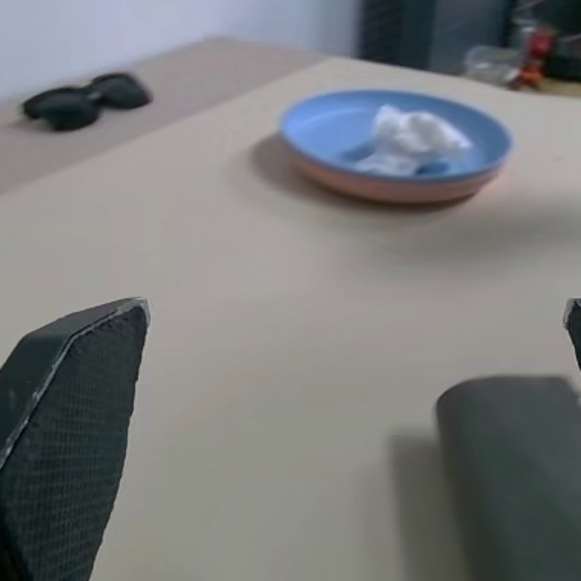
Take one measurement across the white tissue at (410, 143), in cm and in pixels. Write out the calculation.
True size ≈ 7.2 cm
Edge pixels: (374, 137), (459, 153)
Size in the image = √((459 − 374)² + (153 − 137)²) = 86 px
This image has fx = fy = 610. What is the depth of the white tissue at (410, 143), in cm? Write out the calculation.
Distance from the camera = focal length × true size ÷ size in the image = 610 × 7.2 ÷ 86 = 51.1 cm
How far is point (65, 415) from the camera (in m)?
0.070
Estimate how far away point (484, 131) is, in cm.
53.4
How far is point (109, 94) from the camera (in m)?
0.606
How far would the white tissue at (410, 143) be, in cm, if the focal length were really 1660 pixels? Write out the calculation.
Distance from the camera = focal length × true size ÷ size in the image = 1660 × 7.2 ÷ 86 = 139.0 cm
